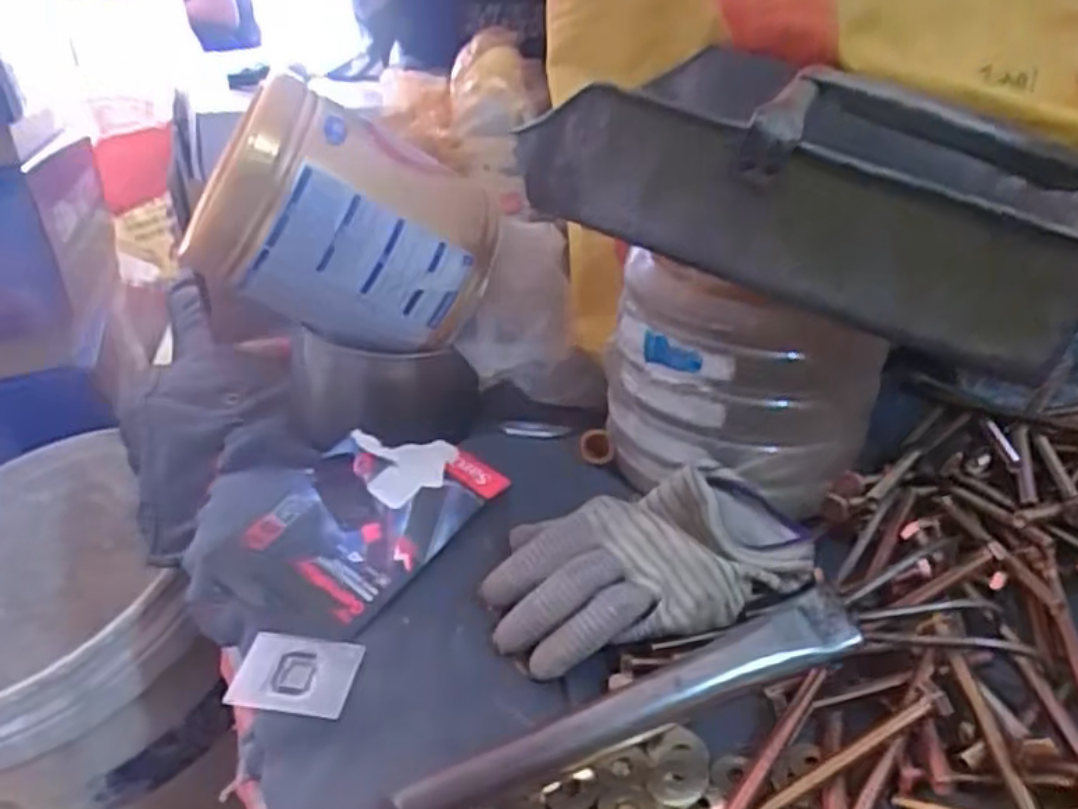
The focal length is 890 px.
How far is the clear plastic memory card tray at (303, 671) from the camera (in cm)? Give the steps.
Endpoints: (237, 669), (352, 685)
Physical span ≈ 5.9 cm
Span in the image = √((352 − 237)² + (685 − 669)²) = 116 px
Depth = focal length × physical span ÷ span in the image = 890 × 5.9 ÷ 116 = 45.3 cm
